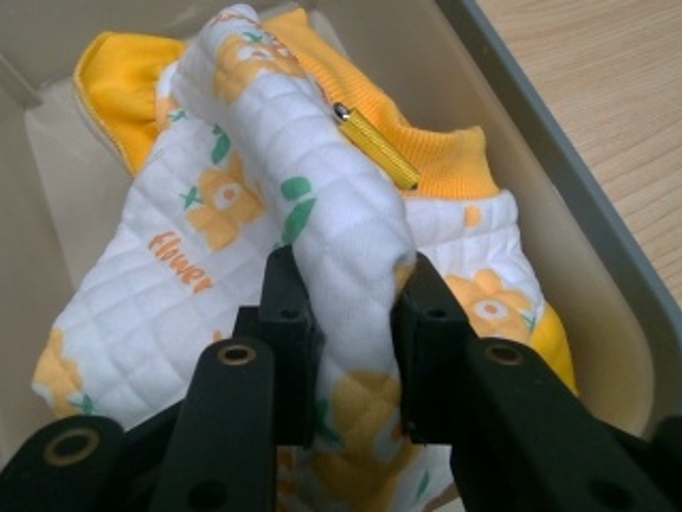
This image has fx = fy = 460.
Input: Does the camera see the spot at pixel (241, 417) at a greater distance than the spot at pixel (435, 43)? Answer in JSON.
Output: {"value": false}
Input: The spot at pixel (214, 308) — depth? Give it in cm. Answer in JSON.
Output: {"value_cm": 10.7}
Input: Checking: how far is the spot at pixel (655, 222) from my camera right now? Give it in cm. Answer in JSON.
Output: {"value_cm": 25.0}
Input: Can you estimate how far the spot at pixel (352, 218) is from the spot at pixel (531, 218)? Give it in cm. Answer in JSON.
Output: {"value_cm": 10.8}
